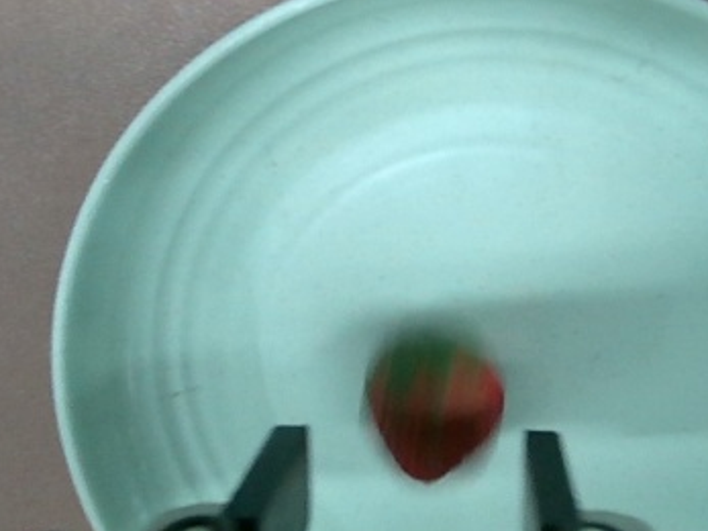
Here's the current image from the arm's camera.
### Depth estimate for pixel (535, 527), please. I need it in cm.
Roughly 13.2 centimetres

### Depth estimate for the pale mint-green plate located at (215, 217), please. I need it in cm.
Roughly 18.7 centimetres

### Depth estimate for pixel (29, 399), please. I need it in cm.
Roughly 23.1 centimetres

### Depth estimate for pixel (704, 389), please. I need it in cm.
Roughly 17.8 centimetres

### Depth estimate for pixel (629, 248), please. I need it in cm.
Roughly 17.1 centimetres

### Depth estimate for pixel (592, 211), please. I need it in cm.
Roughly 17.1 centimetres

